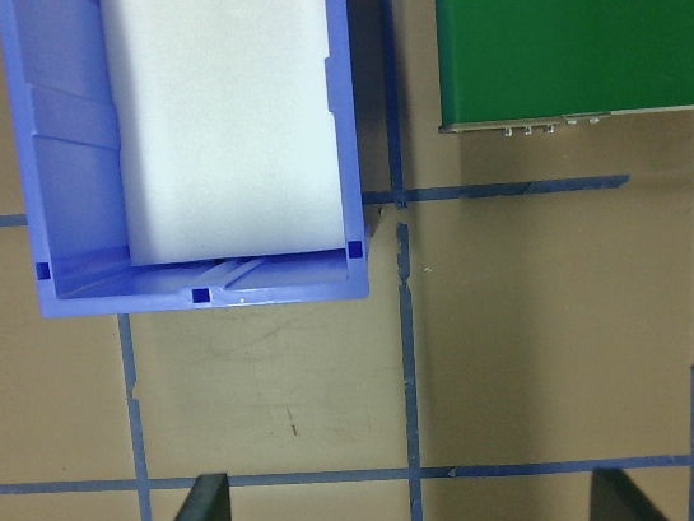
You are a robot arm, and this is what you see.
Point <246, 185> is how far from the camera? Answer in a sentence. Point <246, 185> has a depth from the camera of 0.449m.
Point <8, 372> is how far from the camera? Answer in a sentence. Point <8, 372> has a depth from the camera of 0.520m.
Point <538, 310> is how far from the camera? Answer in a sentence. Point <538, 310> has a depth from the camera of 0.480m.
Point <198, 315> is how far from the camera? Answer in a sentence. Point <198, 315> has a depth from the camera of 0.501m.
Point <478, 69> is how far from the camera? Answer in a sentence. Point <478, 69> has a depth from the camera of 0.396m.
